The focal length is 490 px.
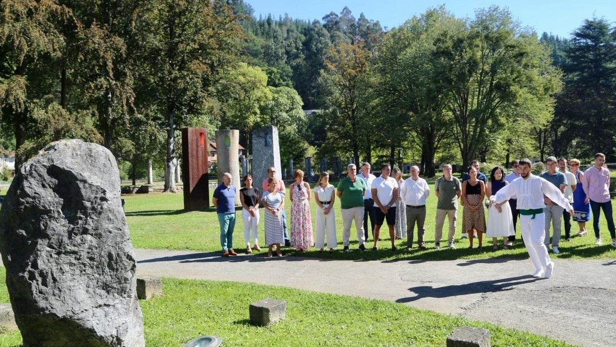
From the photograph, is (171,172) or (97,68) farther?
(171,172)

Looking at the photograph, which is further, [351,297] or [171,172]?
[171,172]

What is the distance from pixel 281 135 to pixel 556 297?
56.2 meters

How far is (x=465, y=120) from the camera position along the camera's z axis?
41.2 meters

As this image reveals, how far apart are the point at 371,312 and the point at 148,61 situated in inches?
1183

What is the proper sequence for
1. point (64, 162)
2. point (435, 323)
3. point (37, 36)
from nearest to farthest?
1. point (64, 162)
2. point (435, 323)
3. point (37, 36)

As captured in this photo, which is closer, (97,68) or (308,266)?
(308,266)

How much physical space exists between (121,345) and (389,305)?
361 centimetres

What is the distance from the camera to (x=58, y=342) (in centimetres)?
445

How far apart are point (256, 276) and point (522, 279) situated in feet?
15.1

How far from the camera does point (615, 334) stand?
549cm

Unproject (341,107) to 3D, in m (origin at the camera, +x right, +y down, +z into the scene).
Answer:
(3.56, -6.92, 51.49)

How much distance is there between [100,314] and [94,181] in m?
1.26

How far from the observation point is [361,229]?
36.4 feet

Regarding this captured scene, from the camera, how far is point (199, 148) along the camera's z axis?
22.0m

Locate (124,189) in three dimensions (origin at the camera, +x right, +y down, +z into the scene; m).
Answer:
(-15.12, 1.31, 39.79)

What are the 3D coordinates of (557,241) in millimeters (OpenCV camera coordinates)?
(5201, 1417, 10249)

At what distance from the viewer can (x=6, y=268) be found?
4389 mm

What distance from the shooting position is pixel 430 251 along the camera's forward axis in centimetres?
1063

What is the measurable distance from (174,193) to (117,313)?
32565mm

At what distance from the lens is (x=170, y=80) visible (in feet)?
109

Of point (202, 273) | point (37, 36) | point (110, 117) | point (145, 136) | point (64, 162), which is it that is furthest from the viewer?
point (145, 136)

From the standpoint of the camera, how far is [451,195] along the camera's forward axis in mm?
10866
